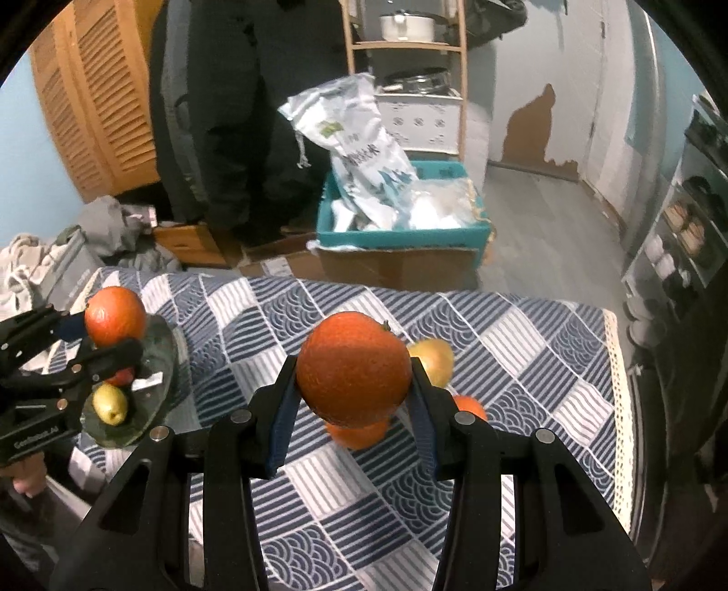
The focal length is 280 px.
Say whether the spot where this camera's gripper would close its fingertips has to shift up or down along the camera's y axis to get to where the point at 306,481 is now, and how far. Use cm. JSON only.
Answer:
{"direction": "down", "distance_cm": 17.2}

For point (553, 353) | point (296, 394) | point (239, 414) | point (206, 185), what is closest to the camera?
point (239, 414)

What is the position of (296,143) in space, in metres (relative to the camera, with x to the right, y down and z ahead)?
(-0.124, -0.337, 0.557)

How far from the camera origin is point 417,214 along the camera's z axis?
21.37 inches

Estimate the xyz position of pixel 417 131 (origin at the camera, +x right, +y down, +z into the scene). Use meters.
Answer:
(0.169, -0.421, 0.628)

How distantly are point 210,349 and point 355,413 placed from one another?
0.342 meters

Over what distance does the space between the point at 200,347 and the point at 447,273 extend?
508 mm

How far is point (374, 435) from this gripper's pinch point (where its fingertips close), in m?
0.165

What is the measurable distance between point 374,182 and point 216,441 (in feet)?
1.794

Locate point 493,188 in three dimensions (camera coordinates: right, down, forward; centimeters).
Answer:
(71.1, -53.0, 121.4)

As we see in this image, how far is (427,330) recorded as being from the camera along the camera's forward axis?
0.356m

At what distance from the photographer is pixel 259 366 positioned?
34.4cm

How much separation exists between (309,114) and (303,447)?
543mm

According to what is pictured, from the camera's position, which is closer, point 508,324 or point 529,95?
point 508,324

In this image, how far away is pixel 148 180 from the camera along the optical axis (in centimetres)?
70.1

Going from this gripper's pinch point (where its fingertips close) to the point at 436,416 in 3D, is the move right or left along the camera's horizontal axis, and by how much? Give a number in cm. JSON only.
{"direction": "right", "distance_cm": 2.5}

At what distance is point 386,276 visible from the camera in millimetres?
612

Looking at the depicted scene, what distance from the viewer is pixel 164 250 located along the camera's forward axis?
937mm

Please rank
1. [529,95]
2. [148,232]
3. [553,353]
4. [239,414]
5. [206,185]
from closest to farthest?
[239,414]
[553,353]
[206,185]
[148,232]
[529,95]

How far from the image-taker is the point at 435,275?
23.80 inches

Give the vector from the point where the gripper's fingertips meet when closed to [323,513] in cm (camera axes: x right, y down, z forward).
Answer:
(-3.2, 19.7, 10.0)

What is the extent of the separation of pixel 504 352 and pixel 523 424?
0.100m

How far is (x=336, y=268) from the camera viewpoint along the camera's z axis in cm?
61.0

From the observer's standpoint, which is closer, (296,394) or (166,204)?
(296,394)

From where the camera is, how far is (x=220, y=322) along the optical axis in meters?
0.393

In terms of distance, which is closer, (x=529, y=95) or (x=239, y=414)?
(x=239, y=414)

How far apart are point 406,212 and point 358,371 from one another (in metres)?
0.513
